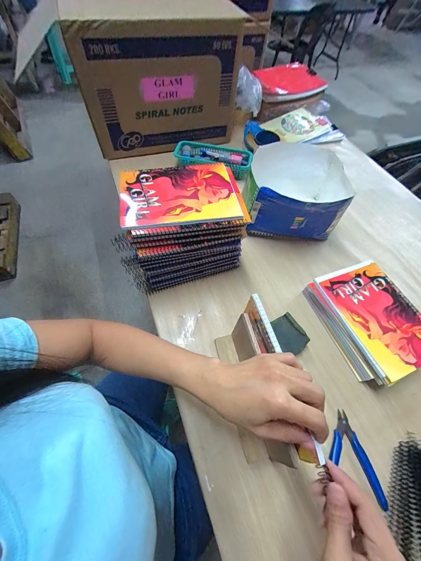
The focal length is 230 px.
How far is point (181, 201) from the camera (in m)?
0.400
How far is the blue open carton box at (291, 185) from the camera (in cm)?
56.7
